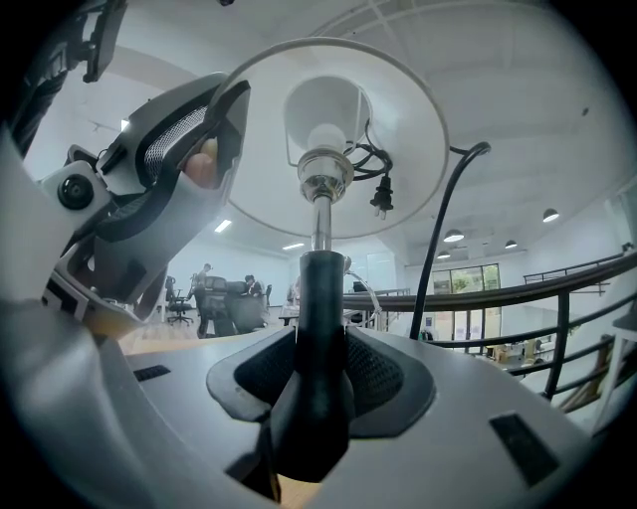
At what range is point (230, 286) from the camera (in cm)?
144.3

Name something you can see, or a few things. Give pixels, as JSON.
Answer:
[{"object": "chrome socket", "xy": [323, 175]}]

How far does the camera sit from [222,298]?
1.403 metres

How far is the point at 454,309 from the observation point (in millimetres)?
513

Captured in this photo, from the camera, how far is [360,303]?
776 millimetres

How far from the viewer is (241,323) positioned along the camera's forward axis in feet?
4.090

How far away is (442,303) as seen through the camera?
0.539 m

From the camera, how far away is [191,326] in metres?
2.690
